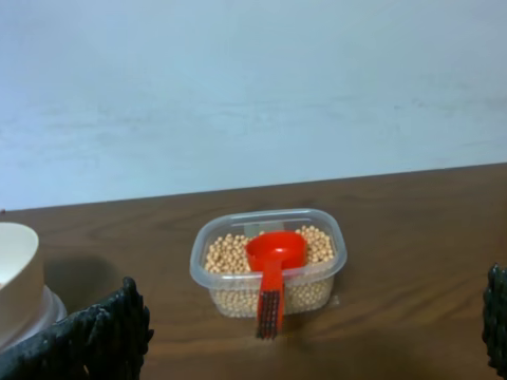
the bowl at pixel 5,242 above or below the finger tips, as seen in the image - Above
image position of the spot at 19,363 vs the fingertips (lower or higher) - Lower
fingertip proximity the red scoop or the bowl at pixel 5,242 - The red scoop
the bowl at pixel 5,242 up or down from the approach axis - Down
